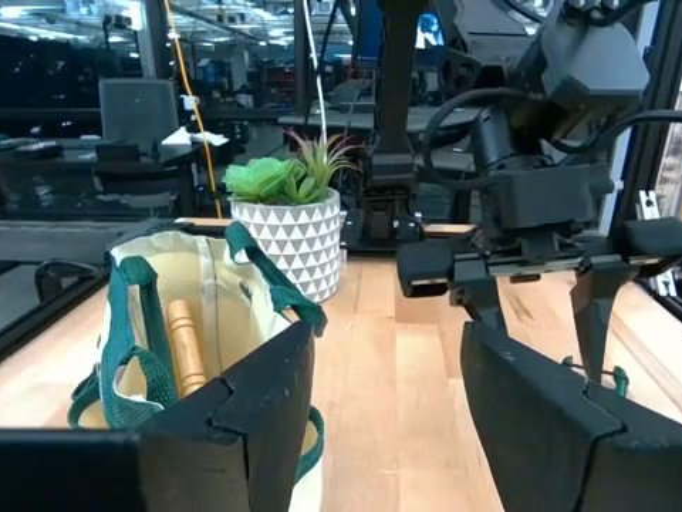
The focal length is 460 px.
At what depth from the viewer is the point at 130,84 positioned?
9.558ft

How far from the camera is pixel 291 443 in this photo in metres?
0.085

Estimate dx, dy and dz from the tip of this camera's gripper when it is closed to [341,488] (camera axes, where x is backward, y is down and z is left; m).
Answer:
(-0.202, 0.138, 0.010)

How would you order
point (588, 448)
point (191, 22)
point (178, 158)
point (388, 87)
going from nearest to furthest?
point (588, 448) → point (388, 87) → point (178, 158) → point (191, 22)

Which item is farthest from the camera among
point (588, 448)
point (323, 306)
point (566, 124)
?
point (323, 306)

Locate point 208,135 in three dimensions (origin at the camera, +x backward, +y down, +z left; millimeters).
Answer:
(-2482, -646, 715)

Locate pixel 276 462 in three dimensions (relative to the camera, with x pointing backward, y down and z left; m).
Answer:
(-0.075, 0.034, 0.011)

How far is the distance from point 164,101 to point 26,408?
109.78 inches

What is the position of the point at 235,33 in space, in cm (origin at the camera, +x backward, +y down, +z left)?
(-343.4, -165.9, 78.9)

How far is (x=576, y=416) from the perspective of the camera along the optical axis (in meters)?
0.062

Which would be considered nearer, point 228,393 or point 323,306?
point 228,393

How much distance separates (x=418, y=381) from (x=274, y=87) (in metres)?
3.447

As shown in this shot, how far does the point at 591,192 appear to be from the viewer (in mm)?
277

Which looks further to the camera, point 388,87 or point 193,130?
point 193,130

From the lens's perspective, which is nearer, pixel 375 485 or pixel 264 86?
pixel 375 485

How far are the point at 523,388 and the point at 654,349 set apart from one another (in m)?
0.509

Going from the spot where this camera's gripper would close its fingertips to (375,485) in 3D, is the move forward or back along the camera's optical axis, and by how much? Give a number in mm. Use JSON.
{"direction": "forward", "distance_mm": 205}

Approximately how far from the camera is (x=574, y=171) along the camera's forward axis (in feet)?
0.907

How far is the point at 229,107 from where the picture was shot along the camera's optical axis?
3488mm

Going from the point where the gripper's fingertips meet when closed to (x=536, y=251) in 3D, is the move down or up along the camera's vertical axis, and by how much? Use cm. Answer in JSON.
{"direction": "up", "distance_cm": 2.4}

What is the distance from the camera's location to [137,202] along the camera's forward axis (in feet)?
9.369

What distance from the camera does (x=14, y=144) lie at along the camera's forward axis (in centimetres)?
215.9

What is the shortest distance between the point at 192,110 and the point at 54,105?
4.290 feet

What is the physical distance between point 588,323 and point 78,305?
1.805 feet

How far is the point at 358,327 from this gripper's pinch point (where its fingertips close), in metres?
0.413

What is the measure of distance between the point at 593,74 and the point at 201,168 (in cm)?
252.6

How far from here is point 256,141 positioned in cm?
348.4
